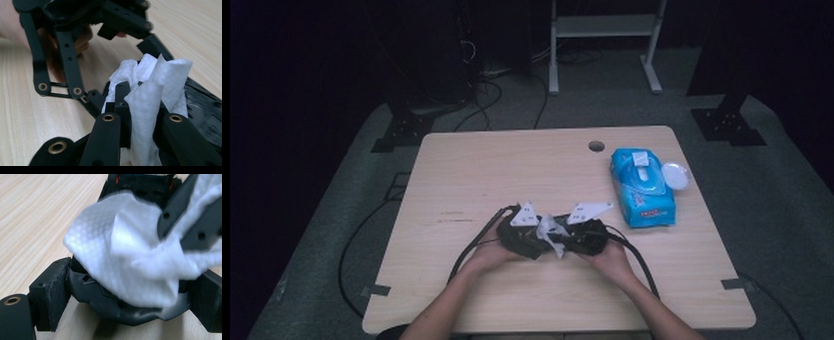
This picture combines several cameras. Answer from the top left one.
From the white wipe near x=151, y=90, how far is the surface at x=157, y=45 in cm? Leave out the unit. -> 9.0
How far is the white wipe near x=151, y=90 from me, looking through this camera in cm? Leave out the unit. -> 6.4
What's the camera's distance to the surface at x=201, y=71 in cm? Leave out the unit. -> 17.3
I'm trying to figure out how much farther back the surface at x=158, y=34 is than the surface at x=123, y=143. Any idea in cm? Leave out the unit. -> 14.9
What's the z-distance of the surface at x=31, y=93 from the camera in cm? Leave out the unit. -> 17.5
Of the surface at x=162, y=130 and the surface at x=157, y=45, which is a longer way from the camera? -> surface at x=157, y=45
